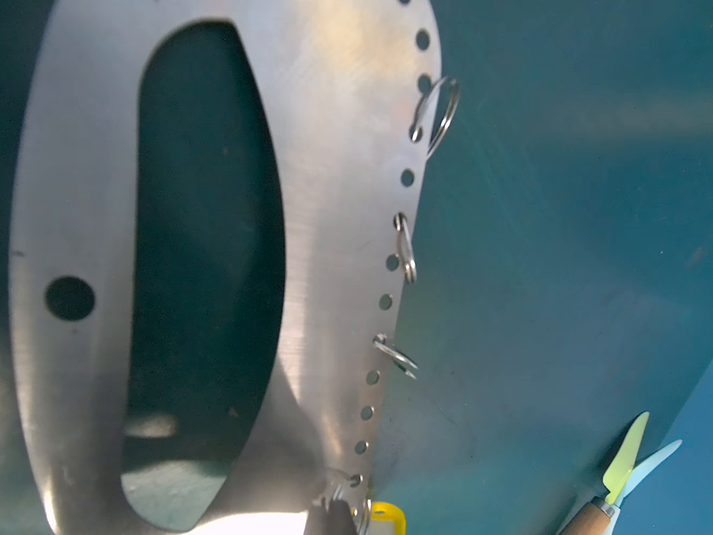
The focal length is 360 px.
1. Give me the range from the camera to the point at (408, 311).
12.9 cm.
2. Guess how far the point at (355, 270) is from the lens.
10.4 cm.
3. How far off is the point at (346, 252) from whoever took this picture?
10.1 cm.
4. What's the camera's distance to the point at (452, 241)?
13.2 cm.
5. Please identify which of the point at (161, 64) and the point at (660, 468) is nearest the camera.
The point at (161, 64).
6. Is the point at (390, 183) in excess of 20 cm from the lens? (yes/no)
No.
7. Between the point at (346, 252) and the point at (161, 64), how far is it?
5.6 cm.
8. How far is the point at (452, 241) located from the point at (408, 311)?
2.8 cm.
